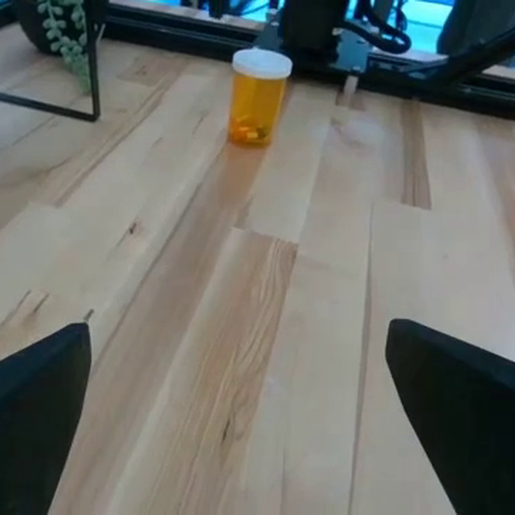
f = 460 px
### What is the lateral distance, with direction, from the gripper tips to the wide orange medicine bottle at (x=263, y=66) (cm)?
4 centimetres to the right, roughly.

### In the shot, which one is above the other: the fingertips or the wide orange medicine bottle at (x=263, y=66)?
In the shot, the wide orange medicine bottle at (x=263, y=66) is above the fingertips.

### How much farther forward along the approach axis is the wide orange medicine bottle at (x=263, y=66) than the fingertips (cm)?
Estimated 28 centimetres.

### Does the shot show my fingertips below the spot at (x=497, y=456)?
No.

